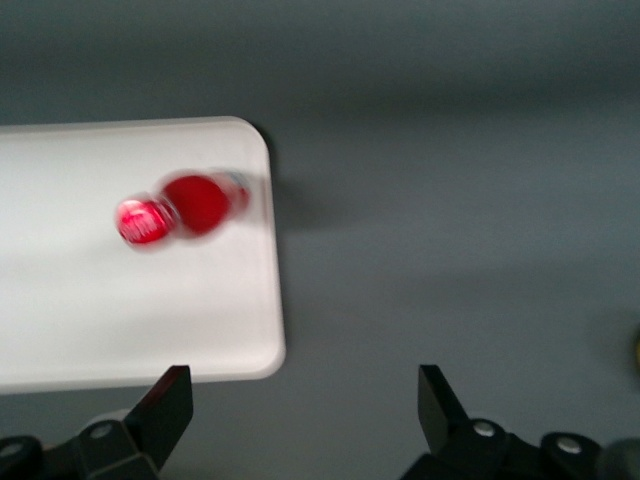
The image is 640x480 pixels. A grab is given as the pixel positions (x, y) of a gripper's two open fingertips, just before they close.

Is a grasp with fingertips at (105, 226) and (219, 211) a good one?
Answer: Yes

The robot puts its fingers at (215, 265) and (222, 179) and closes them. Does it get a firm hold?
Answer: No

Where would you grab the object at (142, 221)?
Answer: [[144, 177], [178, 254]]

